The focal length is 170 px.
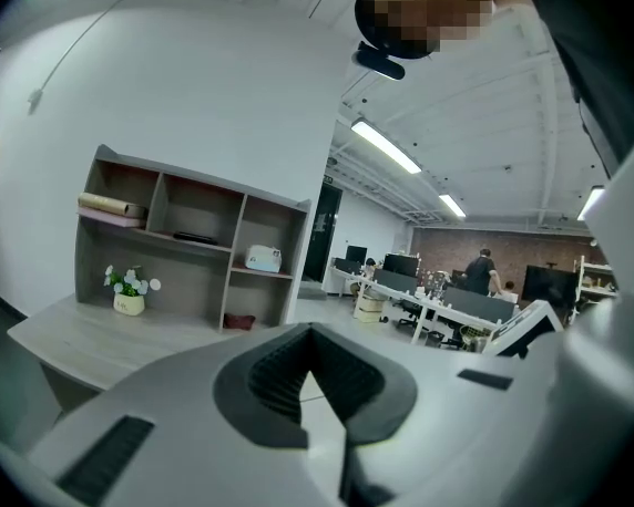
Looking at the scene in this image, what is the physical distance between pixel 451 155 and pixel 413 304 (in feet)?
8.282

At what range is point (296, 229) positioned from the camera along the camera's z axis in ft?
2.290

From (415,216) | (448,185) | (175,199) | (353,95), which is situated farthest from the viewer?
(415,216)

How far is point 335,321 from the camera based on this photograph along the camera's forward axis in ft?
8.487

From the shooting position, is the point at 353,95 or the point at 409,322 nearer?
the point at 353,95

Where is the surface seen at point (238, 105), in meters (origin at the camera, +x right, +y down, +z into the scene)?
(-0.333, -0.643, 0.525)

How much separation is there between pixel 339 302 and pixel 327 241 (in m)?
1.406

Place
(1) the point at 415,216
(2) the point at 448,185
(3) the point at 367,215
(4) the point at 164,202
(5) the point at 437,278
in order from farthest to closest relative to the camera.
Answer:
1. (1) the point at 415,216
2. (3) the point at 367,215
3. (2) the point at 448,185
4. (5) the point at 437,278
5. (4) the point at 164,202

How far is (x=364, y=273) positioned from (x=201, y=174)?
2.983m

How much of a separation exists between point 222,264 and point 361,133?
1.800m

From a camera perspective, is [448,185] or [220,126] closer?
[220,126]

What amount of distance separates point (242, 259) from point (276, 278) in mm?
174

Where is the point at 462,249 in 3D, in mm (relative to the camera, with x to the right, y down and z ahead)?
(3975, -59, 3771)

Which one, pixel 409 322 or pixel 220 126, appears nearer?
pixel 220 126

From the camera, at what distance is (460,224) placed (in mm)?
3849

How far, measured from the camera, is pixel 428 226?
4570 mm

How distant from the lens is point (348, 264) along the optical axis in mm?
3431

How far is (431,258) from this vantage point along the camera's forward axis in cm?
447.2

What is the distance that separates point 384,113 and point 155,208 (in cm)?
234.9

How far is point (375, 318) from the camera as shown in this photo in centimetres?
291.2

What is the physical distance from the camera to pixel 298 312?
2.628 m

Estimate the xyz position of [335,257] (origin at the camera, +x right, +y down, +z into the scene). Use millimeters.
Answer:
(434, 93, 3931)

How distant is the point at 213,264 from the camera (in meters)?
0.598
